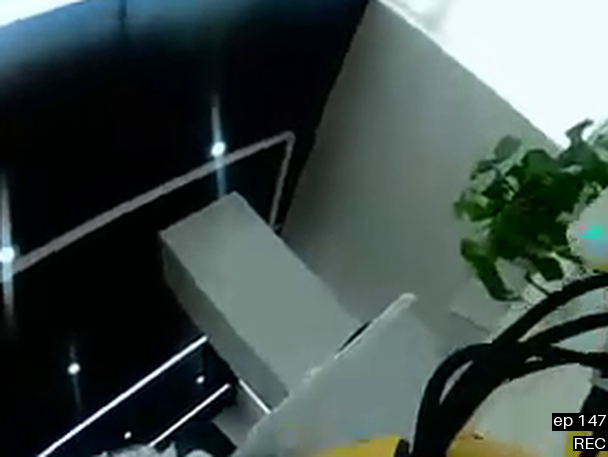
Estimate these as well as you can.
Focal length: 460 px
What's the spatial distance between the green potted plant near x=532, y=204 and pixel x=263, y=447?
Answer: 0.64 meters
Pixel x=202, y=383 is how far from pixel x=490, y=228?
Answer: 5.35 meters
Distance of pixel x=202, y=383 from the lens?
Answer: 5.52 meters
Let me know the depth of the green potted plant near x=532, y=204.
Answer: 0.78 meters
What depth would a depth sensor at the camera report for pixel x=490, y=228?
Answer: 0.83 meters
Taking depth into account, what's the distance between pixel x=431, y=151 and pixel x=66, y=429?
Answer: 4.82 meters
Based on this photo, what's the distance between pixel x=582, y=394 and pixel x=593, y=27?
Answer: 2.28 meters
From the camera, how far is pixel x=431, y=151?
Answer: 3.04 meters
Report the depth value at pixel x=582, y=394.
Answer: 0.40 meters
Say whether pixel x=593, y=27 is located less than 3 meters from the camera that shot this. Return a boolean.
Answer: true
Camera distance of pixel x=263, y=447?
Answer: 0.67 meters
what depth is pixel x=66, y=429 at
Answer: 4.42 meters
